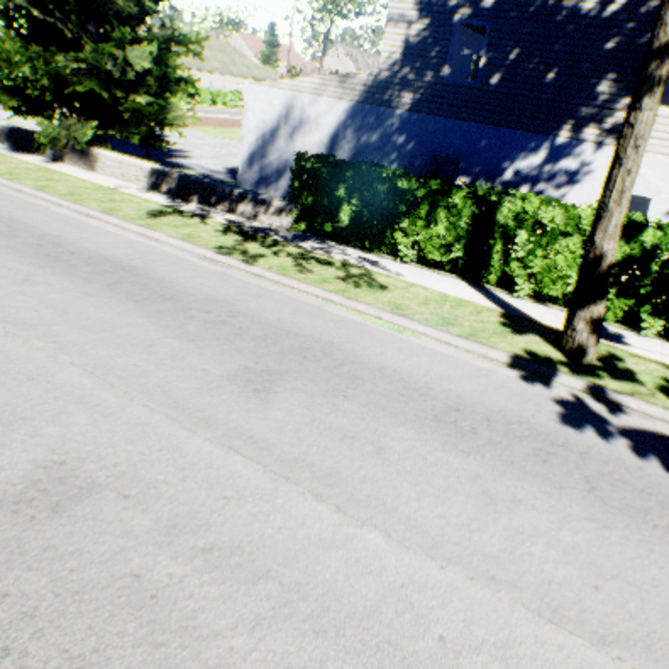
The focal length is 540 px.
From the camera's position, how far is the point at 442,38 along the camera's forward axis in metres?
13.6

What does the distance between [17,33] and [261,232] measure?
11.4 metres

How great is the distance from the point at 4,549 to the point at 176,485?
1.35 metres

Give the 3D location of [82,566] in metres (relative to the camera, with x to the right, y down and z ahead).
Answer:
(-1.90, 1.73, 4.66)

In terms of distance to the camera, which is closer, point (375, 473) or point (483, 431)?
point (375, 473)

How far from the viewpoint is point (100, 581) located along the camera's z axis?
4.55m

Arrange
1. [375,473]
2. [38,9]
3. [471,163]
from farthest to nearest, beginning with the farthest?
[38,9]
[471,163]
[375,473]

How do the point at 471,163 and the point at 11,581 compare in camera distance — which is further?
the point at 471,163

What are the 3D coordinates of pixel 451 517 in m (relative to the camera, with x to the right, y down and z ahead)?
(1.17, 1.75, 5.49)

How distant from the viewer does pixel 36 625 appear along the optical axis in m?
4.22

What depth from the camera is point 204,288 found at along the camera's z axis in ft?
33.0

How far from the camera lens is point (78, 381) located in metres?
6.93

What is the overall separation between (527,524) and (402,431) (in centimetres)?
178

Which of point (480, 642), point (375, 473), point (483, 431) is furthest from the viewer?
point (483, 431)

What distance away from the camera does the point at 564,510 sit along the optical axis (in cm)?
573

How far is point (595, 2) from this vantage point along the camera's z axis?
1146 centimetres

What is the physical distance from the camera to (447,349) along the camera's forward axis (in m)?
8.96

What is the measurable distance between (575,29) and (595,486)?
36.7 feet

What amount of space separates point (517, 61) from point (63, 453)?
13.0 metres

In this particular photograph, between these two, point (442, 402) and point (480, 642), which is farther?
point (442, 402)

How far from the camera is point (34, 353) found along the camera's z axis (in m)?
7.41

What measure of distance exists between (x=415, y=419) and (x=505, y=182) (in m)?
9.43

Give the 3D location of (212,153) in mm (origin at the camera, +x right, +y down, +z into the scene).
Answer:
(-5720, -8717, 25554)
